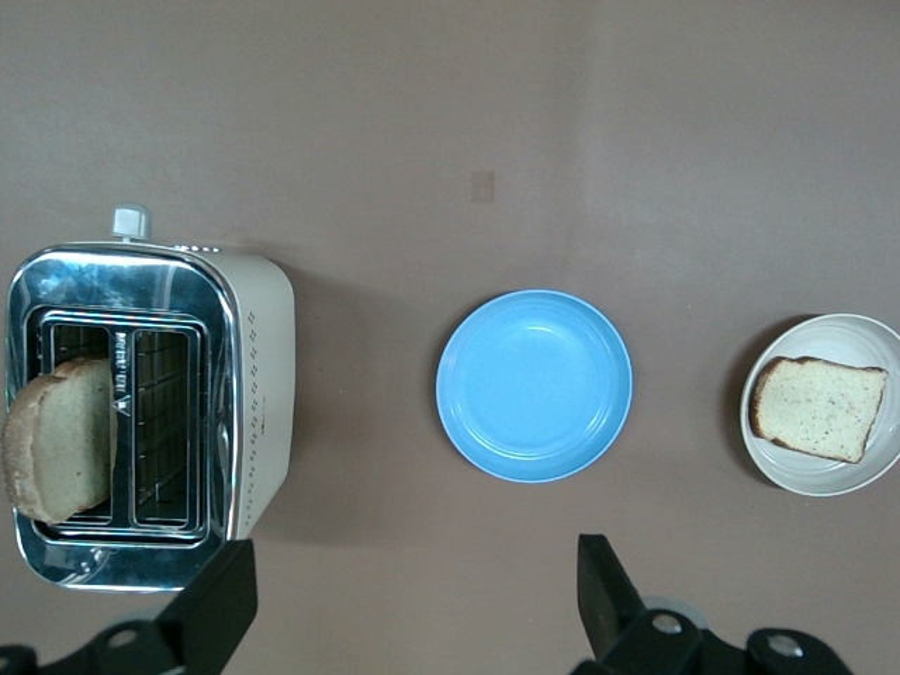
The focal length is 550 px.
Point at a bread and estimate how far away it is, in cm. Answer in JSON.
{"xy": [813, 407], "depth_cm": 57.1}
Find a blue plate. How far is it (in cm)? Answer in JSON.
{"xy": [536, 366], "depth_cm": 55.8}
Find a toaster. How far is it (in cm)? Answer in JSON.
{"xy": [191, 322], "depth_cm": 36.2}
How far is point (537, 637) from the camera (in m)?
0.61
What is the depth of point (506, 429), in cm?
56.6
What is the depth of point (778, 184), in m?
0.55
